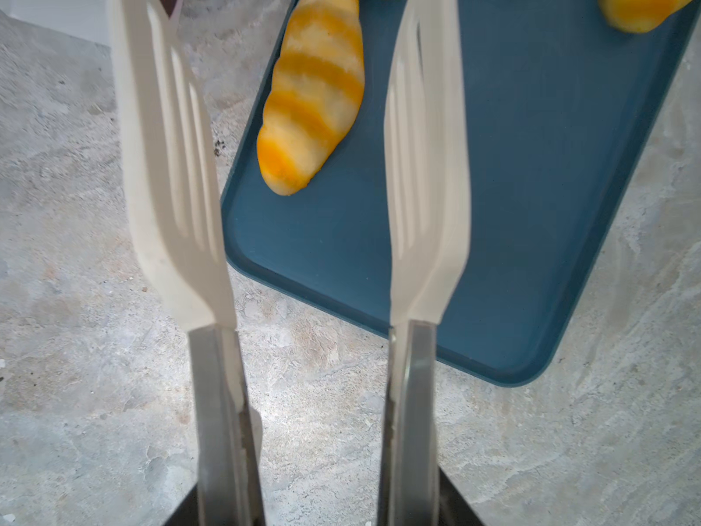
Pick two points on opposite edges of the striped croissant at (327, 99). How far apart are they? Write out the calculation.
True size ≈ 5.7 cm
Edges: (271, 85), (359, 107)
Size in pixels = √((359 - 271)² + (107 - 85)²) = 91 px
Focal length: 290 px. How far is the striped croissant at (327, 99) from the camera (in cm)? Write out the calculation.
Depth = focal length · true size / size in pixels = 290 · 5.7 / 91 = 18.2 cm
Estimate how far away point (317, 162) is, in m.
0.198
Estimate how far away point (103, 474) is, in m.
0.226
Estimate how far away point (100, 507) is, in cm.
22.7
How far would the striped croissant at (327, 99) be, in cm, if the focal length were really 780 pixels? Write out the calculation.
Depth = focal length · true size / size in pixels = 780 · 5.7 / 91 = 48.9 cm
